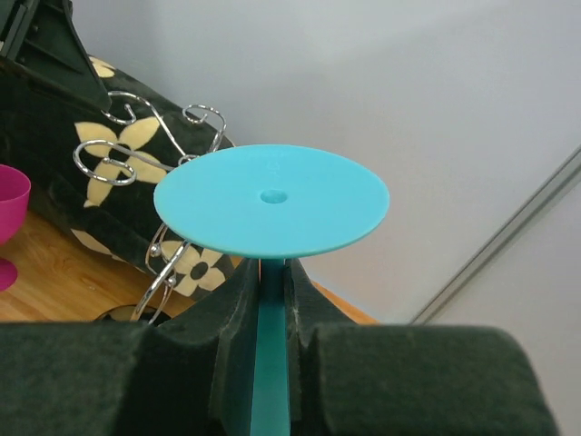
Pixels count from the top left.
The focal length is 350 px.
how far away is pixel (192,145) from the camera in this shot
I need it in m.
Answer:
around 0.583 meters
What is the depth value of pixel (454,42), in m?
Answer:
around 0.607 meters
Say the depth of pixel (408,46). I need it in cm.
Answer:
around 63.1 centimeters
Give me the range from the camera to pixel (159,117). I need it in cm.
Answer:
around 58.4 centimeters
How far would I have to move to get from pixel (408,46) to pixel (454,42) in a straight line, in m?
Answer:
around 0.075 meters
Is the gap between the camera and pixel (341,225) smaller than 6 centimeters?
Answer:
nope
